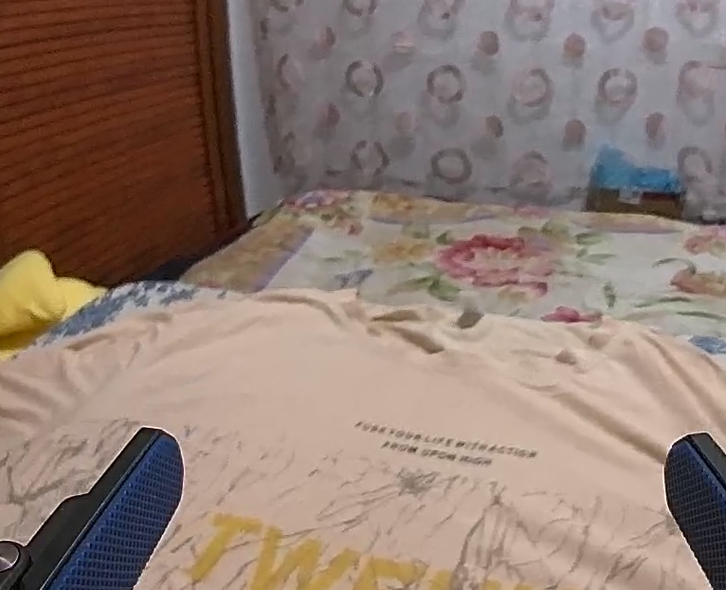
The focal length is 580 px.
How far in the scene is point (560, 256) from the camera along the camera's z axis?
1.253m

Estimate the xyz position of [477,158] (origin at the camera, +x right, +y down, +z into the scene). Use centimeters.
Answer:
(43.2, -52.0, 216.3)

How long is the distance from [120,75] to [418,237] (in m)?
0.788

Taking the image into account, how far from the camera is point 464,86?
206.5cm

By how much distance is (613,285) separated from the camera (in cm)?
111.5

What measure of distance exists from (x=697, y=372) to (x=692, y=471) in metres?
0.308

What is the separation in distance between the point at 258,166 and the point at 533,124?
1174 mm

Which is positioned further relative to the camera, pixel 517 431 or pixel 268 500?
pixel 517 431

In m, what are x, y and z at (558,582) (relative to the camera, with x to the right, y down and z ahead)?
(0.086, 0.132, 0.233)

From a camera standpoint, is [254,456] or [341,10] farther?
[341,10]

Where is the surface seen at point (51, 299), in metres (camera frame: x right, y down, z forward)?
(-0.407, 0.010, 0.687)

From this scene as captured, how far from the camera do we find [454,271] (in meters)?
1.218

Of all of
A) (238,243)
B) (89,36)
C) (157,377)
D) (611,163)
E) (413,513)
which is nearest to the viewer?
(413,513)

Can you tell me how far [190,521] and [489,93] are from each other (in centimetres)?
204.0

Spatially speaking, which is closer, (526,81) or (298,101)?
(526,81)

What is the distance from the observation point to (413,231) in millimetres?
1441

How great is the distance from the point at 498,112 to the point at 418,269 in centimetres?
110.3

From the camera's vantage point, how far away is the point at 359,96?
7.252 feet

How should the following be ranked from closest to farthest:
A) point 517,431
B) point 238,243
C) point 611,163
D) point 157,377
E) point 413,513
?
point 413,513, point 517,431, point 157,377, point 238,243, point 611,163

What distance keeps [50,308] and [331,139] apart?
1.795m

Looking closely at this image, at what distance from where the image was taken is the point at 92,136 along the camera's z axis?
102.8 centimetres

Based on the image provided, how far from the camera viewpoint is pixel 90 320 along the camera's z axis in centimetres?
50.8

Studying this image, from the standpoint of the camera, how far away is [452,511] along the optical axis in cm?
28.3
